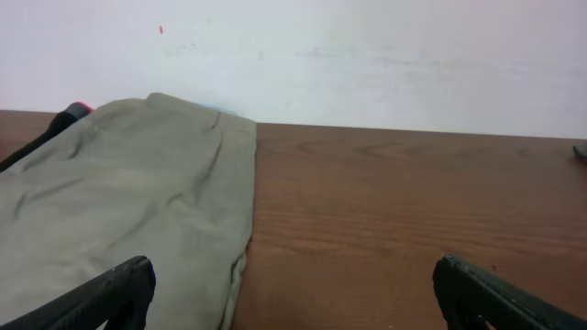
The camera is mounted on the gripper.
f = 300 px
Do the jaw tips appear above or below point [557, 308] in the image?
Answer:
above
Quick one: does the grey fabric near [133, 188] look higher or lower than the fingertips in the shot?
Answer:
higher
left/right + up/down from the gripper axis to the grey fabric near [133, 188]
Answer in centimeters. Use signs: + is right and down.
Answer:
(-17.4, 8.9)
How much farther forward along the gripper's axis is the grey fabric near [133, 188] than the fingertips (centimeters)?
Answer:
20.2
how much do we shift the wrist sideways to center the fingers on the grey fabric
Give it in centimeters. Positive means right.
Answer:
-17.4
